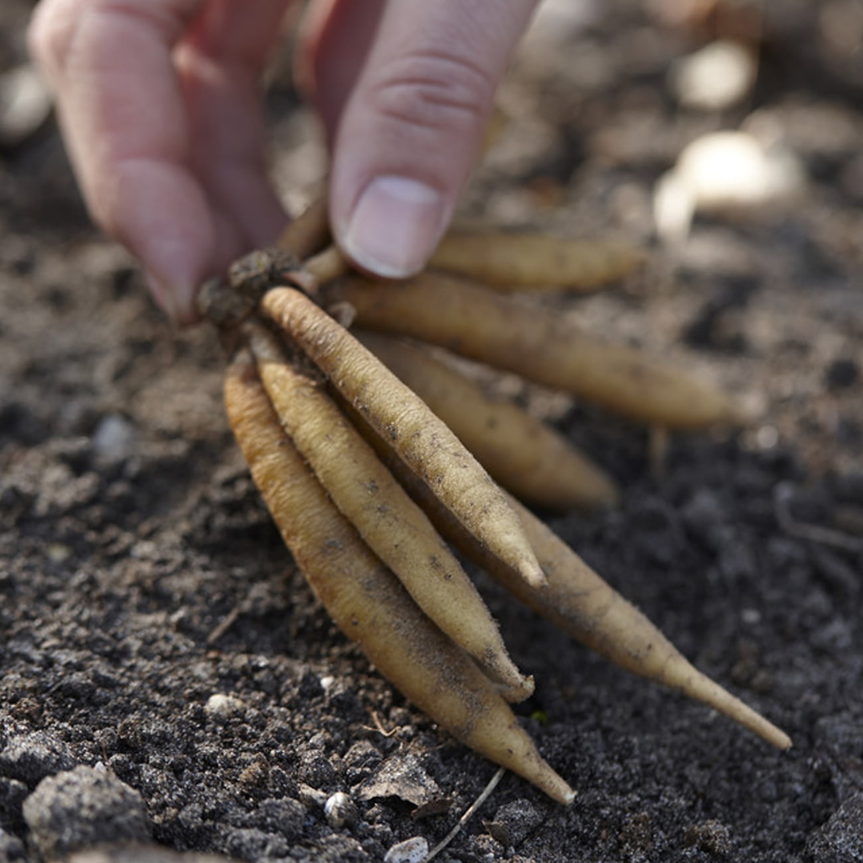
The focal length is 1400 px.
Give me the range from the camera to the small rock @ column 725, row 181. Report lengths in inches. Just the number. 11.2
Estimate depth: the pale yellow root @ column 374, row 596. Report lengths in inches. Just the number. 7.0
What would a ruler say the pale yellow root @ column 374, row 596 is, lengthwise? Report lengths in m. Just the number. 0.068
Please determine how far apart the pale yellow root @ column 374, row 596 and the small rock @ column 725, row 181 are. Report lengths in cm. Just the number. 14.4
